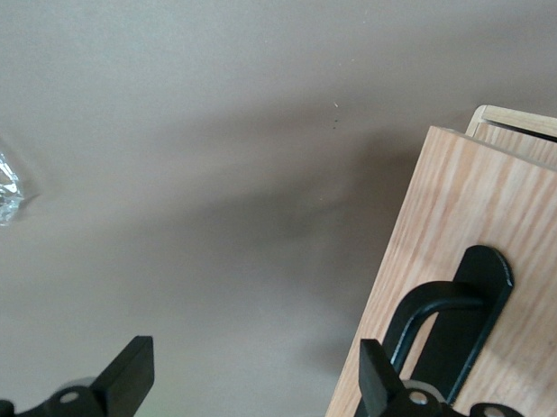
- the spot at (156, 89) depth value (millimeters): 321
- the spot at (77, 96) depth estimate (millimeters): 313
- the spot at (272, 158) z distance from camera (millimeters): 365
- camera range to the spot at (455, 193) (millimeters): 215
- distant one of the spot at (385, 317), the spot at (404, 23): spot at (404, 23)
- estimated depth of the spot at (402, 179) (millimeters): 398
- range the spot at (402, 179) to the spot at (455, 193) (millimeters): 187
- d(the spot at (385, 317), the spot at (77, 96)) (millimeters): 325
